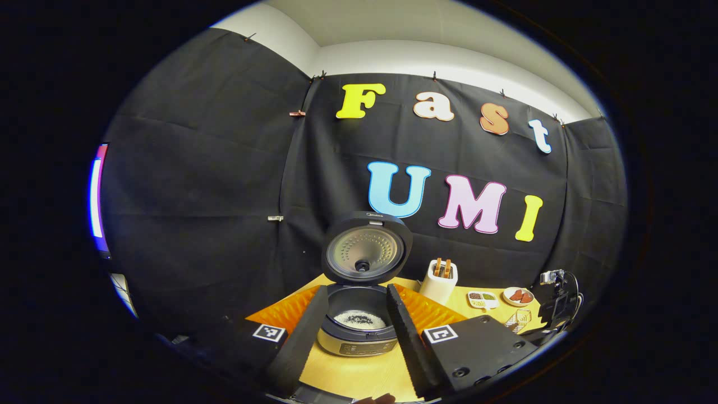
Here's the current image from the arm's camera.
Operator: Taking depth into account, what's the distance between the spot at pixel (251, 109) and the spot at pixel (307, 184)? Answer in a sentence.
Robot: The spot at pixel (251, 109) and the spot at pixel (307, 184) sit about 611 millimetres from each other.
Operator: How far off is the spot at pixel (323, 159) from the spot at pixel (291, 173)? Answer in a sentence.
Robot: Going straight from the spot at pixel (291, 173) to the spot at pixel (323, 159) covers 217 millimetres.
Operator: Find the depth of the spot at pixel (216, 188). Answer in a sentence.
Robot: The spot at pixel (216, 188) lies at roughly 594 millimetres from the camera.
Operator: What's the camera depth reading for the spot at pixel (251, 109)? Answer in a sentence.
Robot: The z-distance from the camera to the spot at pixel (251, 109) is 655 millimetres.
